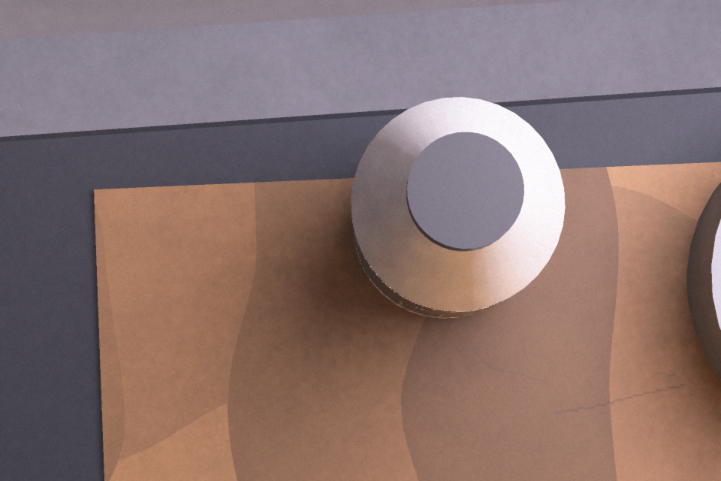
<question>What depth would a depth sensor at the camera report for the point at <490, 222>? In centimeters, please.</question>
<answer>52.2 cm.</answer>
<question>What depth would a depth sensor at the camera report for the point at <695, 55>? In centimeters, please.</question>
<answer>158.1 cm.</answer>
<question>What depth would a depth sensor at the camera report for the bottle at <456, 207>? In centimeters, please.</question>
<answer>52.3 cm.</answer>
